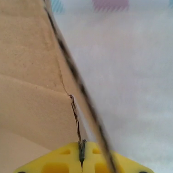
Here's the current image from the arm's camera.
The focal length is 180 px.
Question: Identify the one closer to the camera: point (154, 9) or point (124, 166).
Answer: Point (124, 166).

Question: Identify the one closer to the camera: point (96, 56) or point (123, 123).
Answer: Point (123, 123).

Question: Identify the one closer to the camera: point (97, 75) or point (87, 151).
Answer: Point (87, 151).

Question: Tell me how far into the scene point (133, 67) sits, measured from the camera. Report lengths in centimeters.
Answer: 36.2 centimeters.

